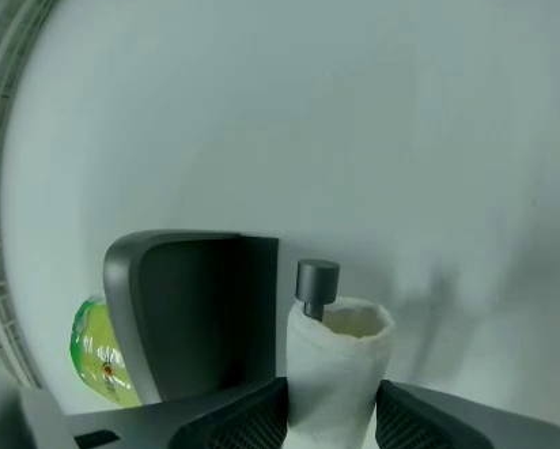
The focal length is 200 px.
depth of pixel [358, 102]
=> approximately 0.129 meters
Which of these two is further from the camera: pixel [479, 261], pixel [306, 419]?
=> pixel [479, 261]
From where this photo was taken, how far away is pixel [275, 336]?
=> approximately 0.148 meters
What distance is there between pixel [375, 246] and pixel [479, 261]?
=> approximately 0.078 meters
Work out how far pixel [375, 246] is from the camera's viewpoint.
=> approximately 0.126 meters
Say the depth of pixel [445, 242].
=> approximately 0.109 meters
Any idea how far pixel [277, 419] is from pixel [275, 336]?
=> approximately 0.081 meters
